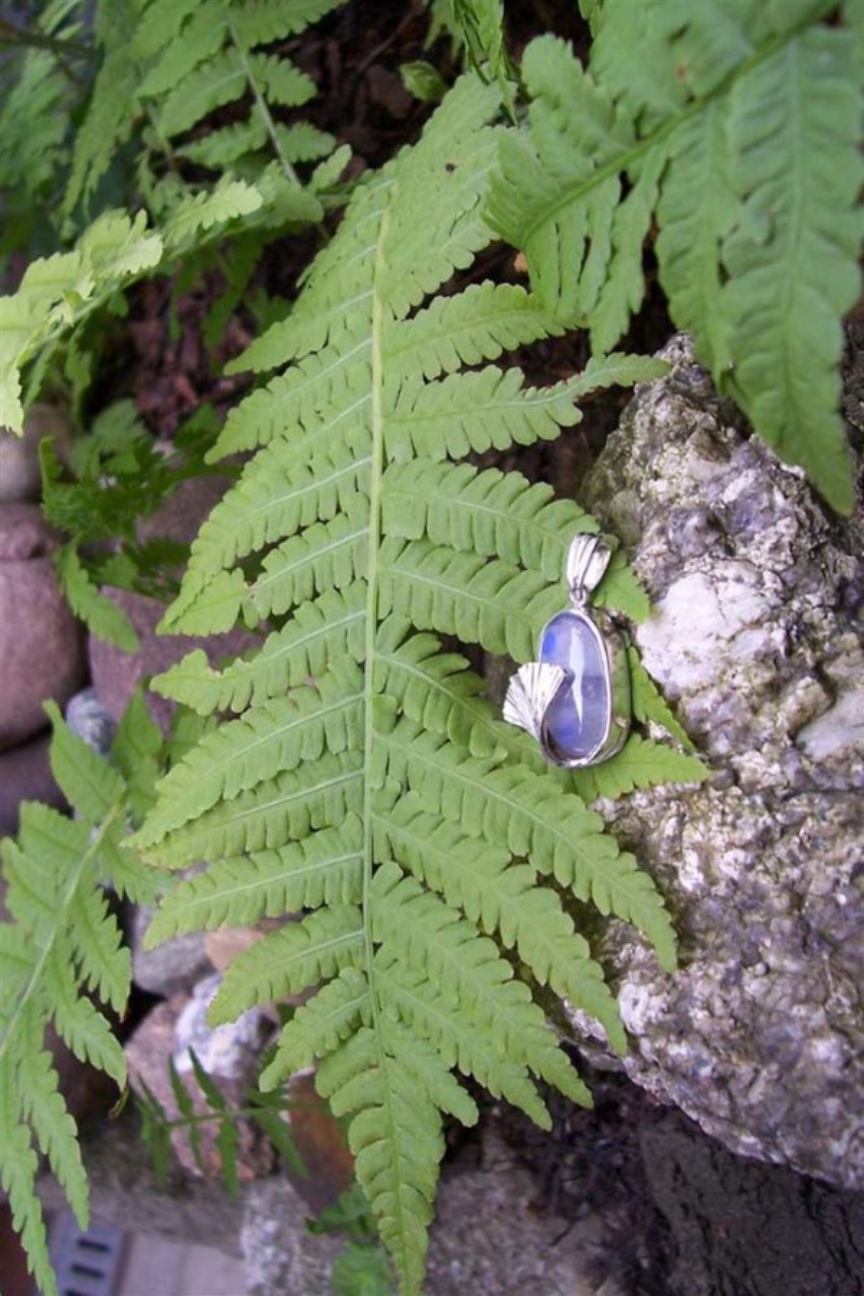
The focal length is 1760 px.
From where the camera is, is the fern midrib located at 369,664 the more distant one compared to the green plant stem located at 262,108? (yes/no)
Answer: No
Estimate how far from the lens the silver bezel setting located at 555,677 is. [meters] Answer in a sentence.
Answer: The camera is separated from the silver bezel setting located at 555,677 by 0.275 m.
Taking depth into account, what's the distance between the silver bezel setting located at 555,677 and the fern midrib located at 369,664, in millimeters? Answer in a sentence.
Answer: In the real scene, the silver bezel setting located at 555,677 and the fern midrib located at 369,664 are separated by 37 mm, point to point.
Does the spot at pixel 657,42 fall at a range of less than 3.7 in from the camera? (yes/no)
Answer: No
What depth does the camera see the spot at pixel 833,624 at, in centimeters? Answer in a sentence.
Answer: In camera coordinates, the spot at pixel 833,624 has a depth of 27.4 cm.
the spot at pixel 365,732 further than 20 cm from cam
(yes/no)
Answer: Yes
